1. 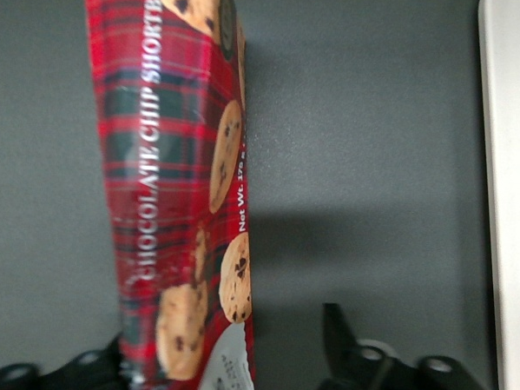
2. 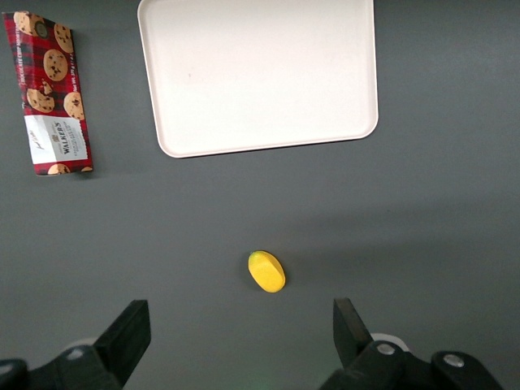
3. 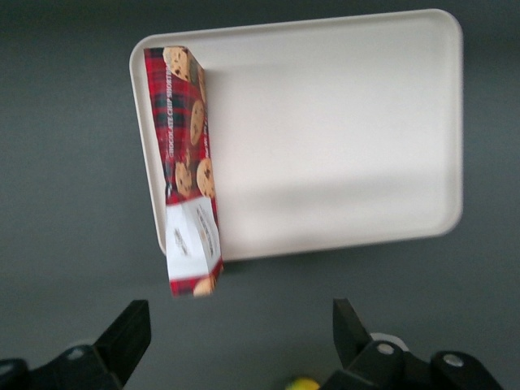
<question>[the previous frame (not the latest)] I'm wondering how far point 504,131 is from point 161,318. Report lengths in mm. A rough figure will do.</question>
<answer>713 mm</answer>
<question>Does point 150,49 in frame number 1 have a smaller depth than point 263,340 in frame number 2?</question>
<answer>yes</answer>
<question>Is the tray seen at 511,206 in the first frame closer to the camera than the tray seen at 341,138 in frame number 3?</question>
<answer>yes</answer>
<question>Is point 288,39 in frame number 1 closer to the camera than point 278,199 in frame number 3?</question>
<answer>yes</answer>
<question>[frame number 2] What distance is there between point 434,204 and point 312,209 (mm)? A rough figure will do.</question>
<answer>220 mm</answer>
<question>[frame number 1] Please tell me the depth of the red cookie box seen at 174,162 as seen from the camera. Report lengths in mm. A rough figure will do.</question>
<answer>99 mm</answer>
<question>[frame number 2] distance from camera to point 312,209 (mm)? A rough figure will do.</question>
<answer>578 mm</answer>
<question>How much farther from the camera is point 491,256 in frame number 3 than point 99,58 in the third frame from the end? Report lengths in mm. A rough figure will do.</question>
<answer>303 mm</answer>
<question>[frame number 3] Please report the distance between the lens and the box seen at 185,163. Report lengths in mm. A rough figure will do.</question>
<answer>278 mm</answer>
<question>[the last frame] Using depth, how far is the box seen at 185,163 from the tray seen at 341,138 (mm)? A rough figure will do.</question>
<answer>190 mm</answer>
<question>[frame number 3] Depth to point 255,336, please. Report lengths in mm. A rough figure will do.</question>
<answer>406 mm</answer>
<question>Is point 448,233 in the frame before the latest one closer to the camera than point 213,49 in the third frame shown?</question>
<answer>no</answer>
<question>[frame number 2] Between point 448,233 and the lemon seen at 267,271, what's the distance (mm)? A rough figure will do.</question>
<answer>341 mm</answer>
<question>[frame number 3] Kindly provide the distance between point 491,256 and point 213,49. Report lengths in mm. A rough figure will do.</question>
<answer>427 mm</answer>
